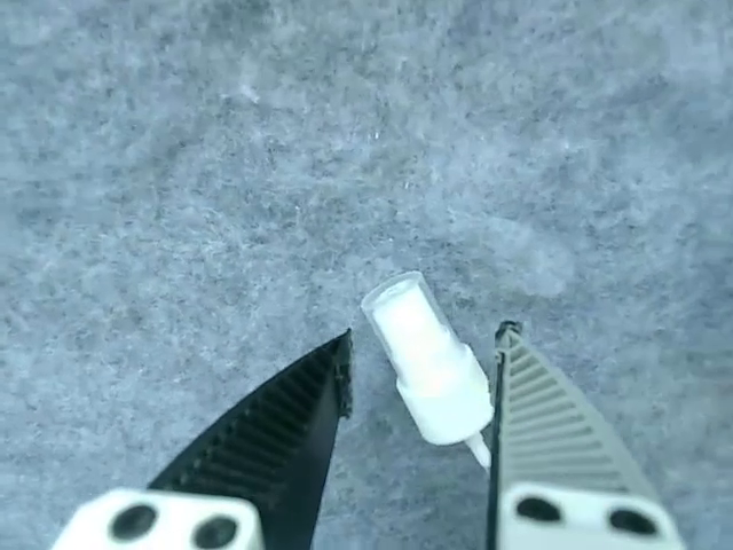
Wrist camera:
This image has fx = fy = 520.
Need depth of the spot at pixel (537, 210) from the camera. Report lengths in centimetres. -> 13.1
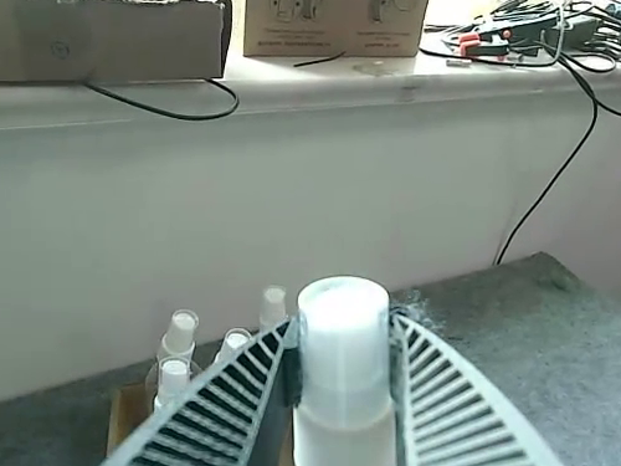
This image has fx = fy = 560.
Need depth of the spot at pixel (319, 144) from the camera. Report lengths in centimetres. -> 51.8
